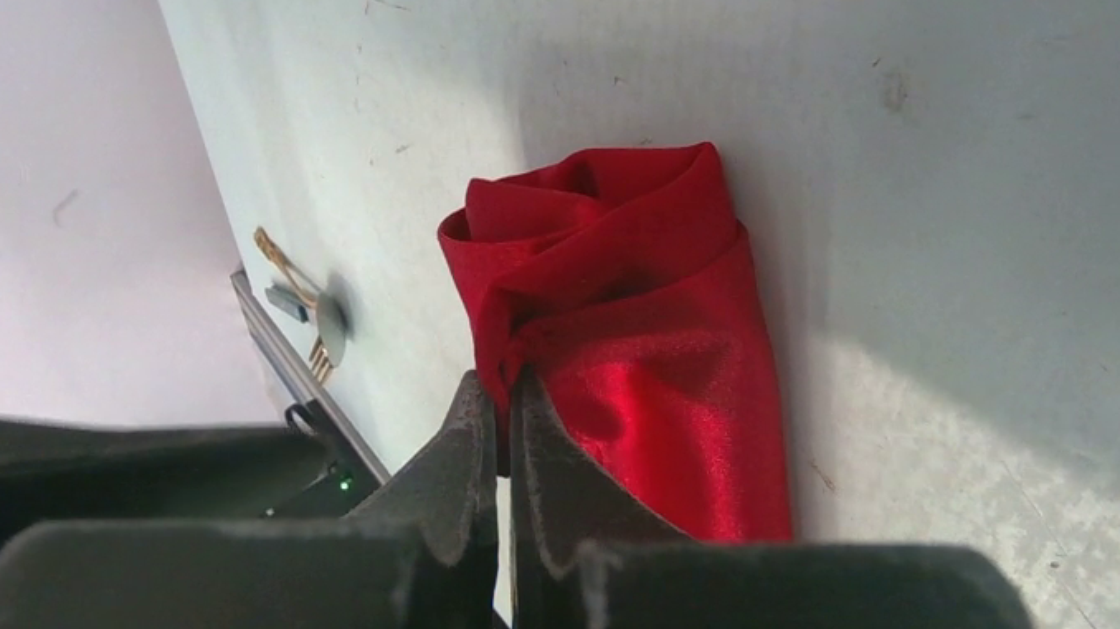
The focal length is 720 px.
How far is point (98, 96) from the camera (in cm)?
58.8
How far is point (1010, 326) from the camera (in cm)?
10.0
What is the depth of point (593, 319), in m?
0.13
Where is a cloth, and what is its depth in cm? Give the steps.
Position in the image: (597, 245)
Edges: (485, 386), (764, 328)
Span in pixels = sqrt((764 - 485)^2 + (386 - 328)^2) = 285 px
True span ≈ 5.4 cm
Distance from the camera = focal length * true span / span in pixels = 720 * 5.4 / 285 = 13.6 cm
